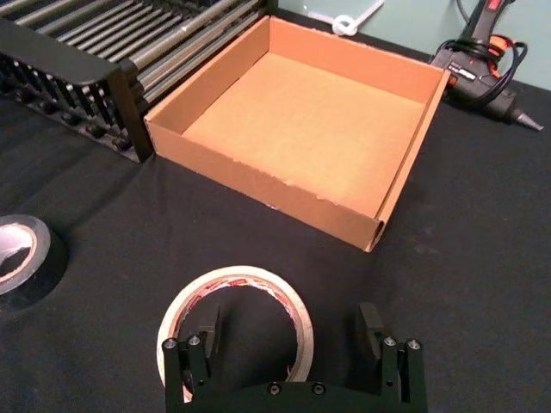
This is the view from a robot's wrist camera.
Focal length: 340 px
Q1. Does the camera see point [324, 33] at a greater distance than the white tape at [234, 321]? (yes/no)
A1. yes

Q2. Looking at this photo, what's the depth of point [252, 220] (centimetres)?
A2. 25.7 cm

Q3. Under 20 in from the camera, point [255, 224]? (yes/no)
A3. yes

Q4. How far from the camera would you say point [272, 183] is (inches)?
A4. 9.5 in

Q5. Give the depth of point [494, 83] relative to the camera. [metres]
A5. 0.320 m

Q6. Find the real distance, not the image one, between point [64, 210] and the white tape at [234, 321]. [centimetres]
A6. 16.1 cm

